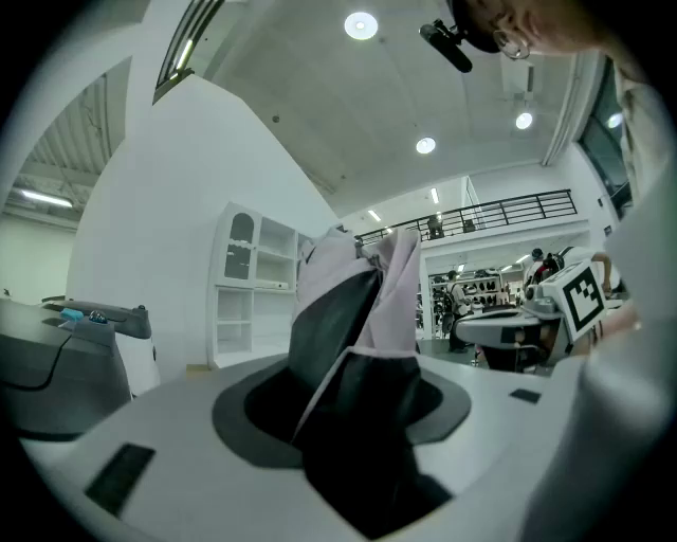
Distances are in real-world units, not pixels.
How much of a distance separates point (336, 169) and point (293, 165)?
3203mm

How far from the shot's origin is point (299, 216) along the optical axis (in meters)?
1.874

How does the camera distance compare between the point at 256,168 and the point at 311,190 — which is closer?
the point at 256,168

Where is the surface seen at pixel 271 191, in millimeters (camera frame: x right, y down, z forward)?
(-716, -839, 1558)

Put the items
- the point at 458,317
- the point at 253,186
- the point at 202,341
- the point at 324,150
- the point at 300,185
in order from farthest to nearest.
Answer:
the point at 324,150 → the point at 458,317 → the point at 300,185 → the point at 253,186 → the point at 202,341

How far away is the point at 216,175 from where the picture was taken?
1.076m

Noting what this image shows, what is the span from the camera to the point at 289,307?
1.601 m

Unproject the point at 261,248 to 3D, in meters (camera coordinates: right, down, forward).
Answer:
(-0.592, -0.159, 1.175)

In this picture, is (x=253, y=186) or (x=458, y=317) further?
(x=458, y=317)

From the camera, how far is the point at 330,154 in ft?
13.359

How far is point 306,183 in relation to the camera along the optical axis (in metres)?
2.051

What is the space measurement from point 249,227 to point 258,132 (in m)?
1.406

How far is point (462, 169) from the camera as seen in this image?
11.592 ft

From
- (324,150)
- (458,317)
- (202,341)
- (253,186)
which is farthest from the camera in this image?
(324,150)

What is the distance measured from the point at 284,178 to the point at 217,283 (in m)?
1.476

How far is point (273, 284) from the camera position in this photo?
122.1 centimetres

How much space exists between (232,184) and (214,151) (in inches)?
15.10

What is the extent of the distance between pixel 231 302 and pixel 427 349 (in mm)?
3469

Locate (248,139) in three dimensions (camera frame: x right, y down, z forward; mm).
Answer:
(-992, -1436, 1343)

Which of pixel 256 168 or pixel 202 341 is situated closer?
pixel 202 341

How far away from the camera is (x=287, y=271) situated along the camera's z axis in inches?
58.52

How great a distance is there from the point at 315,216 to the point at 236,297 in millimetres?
1452

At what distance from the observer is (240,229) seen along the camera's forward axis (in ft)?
3.406
